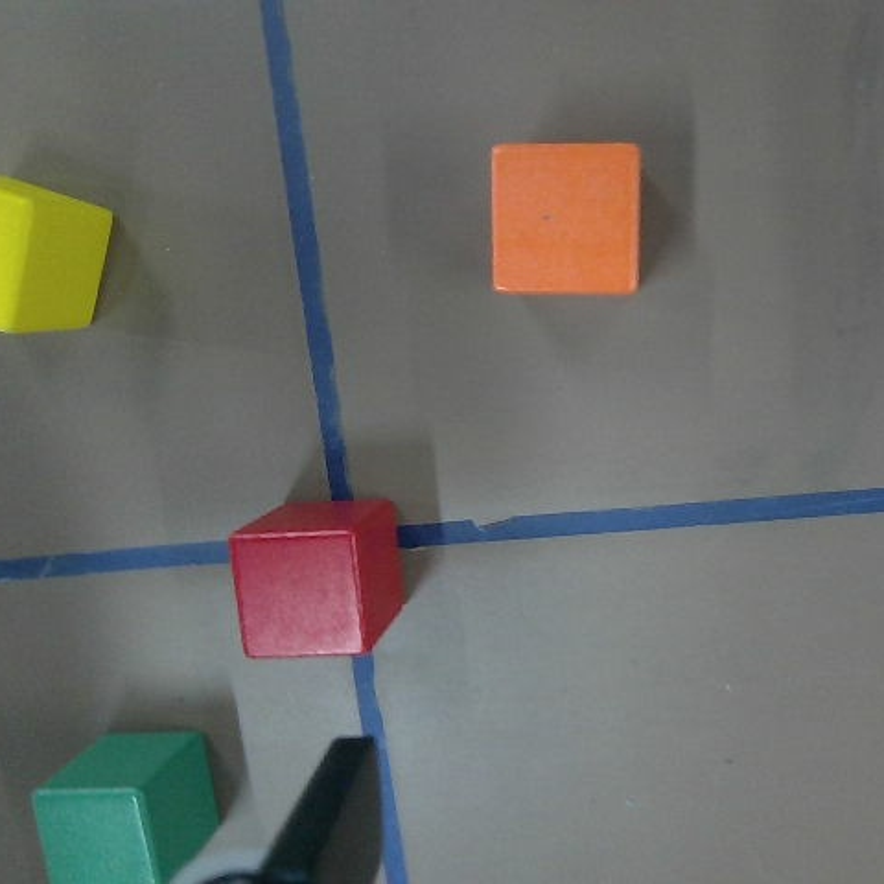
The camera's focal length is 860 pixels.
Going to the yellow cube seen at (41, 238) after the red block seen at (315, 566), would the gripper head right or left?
left
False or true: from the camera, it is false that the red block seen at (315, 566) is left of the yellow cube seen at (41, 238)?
true
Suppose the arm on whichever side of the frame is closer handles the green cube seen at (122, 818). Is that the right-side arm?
no
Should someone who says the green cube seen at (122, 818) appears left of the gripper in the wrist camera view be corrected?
no
